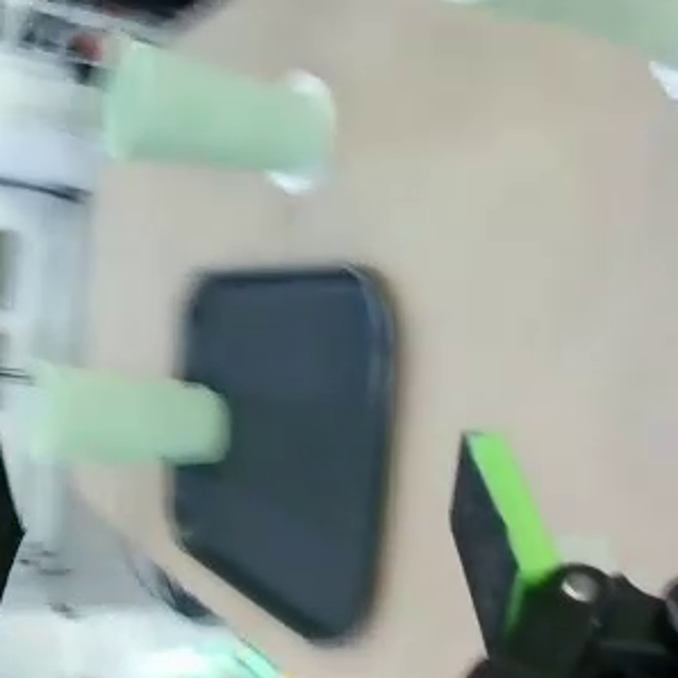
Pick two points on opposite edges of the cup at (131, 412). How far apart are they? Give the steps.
True span ≈ 7.6 cm
Edges: (127, 463), (135, 377)
Span in pixels = √((135 − 127)² + (463 − 377)²) = 86 px
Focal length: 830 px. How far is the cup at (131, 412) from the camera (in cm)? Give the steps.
Depth = focal length × true span / span in pixels = 830 × 7.6 / 86 = 73.3 cm
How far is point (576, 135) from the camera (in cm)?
40.0
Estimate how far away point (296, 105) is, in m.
0.62
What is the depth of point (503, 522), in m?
0.11
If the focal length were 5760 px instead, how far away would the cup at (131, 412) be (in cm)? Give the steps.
Depth = focal length × true span / span in pixels = 5760 × 7.6 / 86 = 509.0 cm
